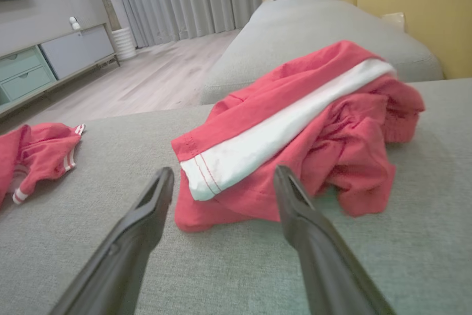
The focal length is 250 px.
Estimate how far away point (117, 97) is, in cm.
191.1
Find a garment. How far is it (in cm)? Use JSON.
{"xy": [312, 119], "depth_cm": 16.6}
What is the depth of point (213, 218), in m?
0.180
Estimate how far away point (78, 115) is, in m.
1.751
